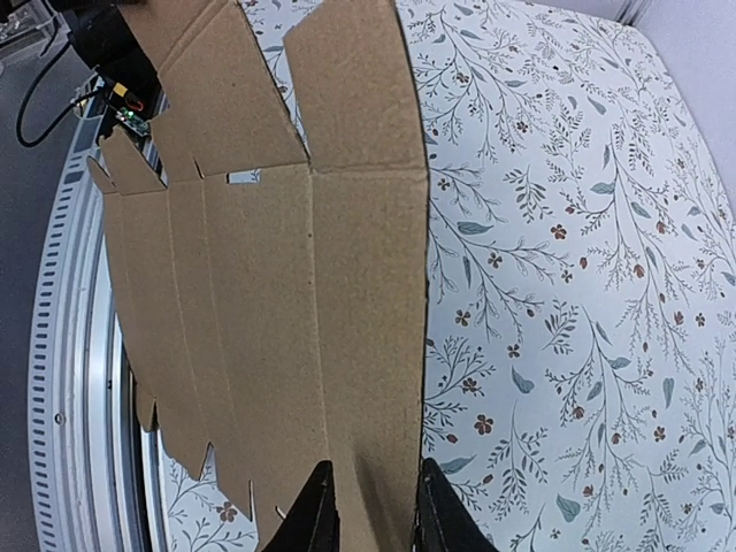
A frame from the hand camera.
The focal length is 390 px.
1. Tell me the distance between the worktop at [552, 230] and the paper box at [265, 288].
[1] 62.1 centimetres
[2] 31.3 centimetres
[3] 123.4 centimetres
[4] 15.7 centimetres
[2]
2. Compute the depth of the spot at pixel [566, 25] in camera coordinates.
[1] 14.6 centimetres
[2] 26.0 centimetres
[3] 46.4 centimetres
[3]
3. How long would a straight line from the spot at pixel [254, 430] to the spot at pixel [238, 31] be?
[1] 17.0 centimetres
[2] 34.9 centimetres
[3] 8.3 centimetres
[1]
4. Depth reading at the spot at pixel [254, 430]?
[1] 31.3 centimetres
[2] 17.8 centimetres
[2]
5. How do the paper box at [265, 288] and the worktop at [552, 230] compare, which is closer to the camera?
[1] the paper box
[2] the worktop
[1]
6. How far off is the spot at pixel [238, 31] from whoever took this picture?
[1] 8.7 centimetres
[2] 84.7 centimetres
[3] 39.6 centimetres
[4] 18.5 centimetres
[1]
